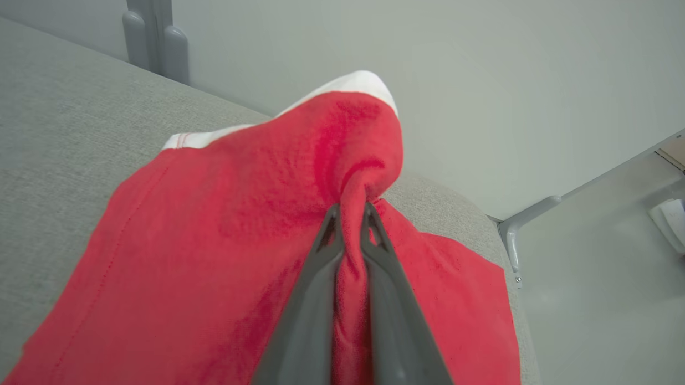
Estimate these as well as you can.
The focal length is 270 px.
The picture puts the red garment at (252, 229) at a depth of 14.4 cm.
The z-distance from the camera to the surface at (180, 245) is 14.6 cm.
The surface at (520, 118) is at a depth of 55.0 cm.
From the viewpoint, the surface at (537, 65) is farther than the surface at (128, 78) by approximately 22.1 cm.
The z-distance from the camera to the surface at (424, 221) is 29.9 cm.
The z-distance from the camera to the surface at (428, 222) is 30.1 cm.
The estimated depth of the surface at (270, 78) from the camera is 52.8 cm.
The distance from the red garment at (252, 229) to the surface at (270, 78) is 46.4 cm.
